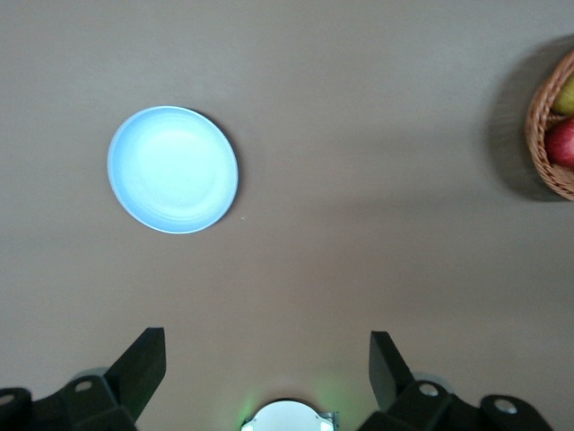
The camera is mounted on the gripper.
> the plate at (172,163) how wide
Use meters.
0.201m
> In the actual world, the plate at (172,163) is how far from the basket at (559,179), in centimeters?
58.1cm
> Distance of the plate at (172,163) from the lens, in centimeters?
55.1cm
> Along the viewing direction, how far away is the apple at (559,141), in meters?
0.486m
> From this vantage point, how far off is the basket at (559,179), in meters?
0.501m
